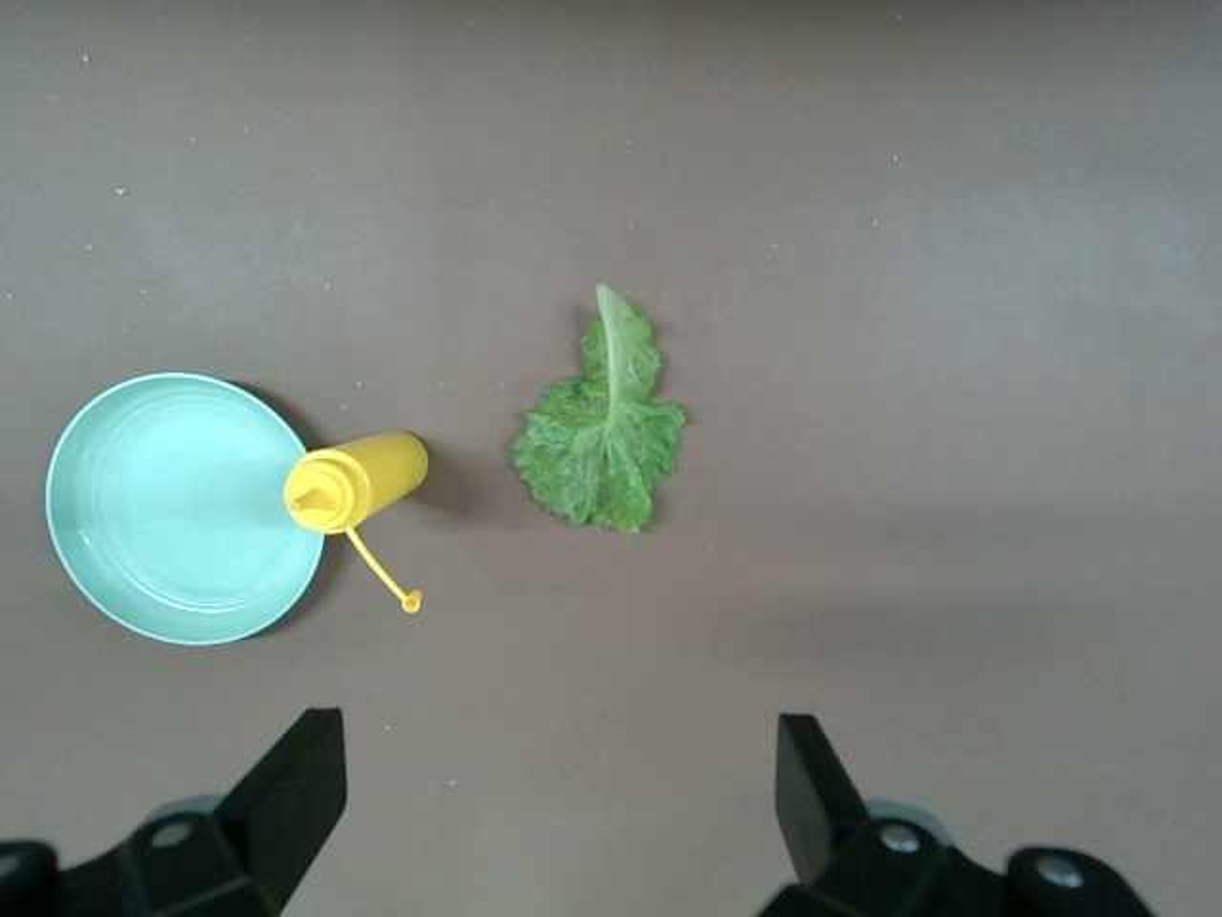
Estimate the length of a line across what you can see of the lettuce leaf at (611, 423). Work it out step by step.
Real size: about 13.9 cm
Opposite edges: (560, 514), (656, 347)
Size in the image = sqrt((656 - 560)^2 + (514 - 347)^2) = 193 px
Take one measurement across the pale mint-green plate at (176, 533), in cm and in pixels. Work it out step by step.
Real size: about 19.8 cm
Opposite edges: (151, 375), (211, 643)
Size in the image = sqrt((211 - 151)^2 + (643 - 375)^2) = 275 px
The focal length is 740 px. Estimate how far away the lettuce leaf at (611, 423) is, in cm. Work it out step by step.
Depth = focal length * real size / size in the image = 740 * 13.9 / 193 = 53.3 cm
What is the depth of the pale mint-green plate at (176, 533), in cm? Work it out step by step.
Depth = focal length * real size / size in the image = 740 * 19.8 / 275 = 53.3 cm
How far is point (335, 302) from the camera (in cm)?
52.7
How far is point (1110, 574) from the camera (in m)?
0.56
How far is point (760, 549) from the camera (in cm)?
55.3
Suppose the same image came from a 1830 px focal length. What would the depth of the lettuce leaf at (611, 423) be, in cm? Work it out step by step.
Depth = focal length * real size / size in the image = 1830 * 13.9 / 193 = 131.8 cm
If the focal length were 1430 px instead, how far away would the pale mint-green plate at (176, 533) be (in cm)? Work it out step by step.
Depth = focal length * real size / size in the image = 1430 * 19.8 / 275 = 103.0 cm
